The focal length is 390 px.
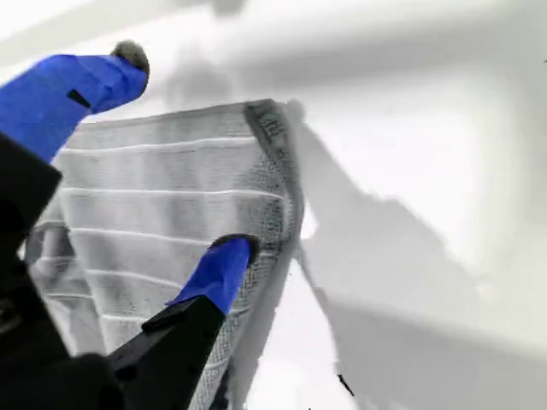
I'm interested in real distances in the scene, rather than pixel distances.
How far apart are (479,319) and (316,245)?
63mm

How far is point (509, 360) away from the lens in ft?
0.395

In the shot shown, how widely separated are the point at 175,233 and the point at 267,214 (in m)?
0.054

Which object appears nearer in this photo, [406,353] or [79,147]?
[406,353]

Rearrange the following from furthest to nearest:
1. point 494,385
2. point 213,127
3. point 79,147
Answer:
1. point 79,147
2. point 213,127
3. point 494,385

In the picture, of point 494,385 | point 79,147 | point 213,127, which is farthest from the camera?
point 79,147

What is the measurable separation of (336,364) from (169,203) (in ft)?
0.343

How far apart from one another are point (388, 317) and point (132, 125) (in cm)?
15.6

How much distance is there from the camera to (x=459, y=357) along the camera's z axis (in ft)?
0.424

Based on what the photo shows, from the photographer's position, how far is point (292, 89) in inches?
6.00

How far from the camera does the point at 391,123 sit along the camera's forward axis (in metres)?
0.134

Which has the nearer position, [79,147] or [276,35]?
[276,35]

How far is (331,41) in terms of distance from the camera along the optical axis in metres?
0.140

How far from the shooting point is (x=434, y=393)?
135 millimetres

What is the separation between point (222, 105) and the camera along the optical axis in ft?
0.566

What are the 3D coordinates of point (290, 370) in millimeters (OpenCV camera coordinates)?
(6, 74, 173)

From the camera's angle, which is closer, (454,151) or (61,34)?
(454,151)

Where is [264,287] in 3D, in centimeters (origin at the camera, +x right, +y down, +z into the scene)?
(-0.5, 3.7, 17.2)

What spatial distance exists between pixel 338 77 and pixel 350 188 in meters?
0.041

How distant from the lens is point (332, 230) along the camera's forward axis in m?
0.153

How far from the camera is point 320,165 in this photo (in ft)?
0.497

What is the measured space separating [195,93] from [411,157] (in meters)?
0.105

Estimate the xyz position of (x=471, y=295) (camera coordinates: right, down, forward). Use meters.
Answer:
(0.063, 0.029, 0.126)
